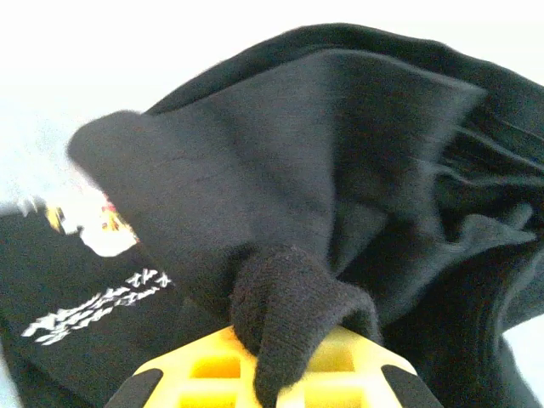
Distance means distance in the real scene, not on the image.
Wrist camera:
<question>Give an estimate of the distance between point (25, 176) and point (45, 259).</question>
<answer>6.6 cm</answer>
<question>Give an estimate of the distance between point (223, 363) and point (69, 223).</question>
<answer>21.6 cm</answer>
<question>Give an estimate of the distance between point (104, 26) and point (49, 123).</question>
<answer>15.9 cm</answer>
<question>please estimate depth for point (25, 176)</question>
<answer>24.1 cm</answer>
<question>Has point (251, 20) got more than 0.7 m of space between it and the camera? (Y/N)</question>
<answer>N</answer>
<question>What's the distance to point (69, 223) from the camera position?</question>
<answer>23.8 cm</answer>
